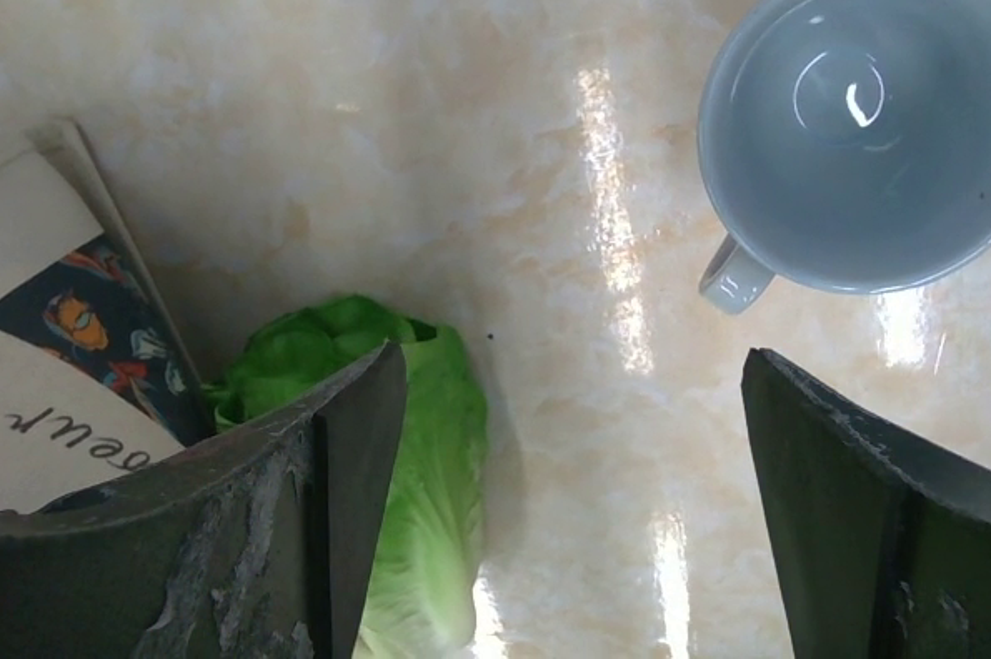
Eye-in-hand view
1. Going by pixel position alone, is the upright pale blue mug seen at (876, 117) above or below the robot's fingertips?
above
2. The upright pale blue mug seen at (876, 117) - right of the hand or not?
yep
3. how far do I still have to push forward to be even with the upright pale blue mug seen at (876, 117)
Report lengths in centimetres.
11.8
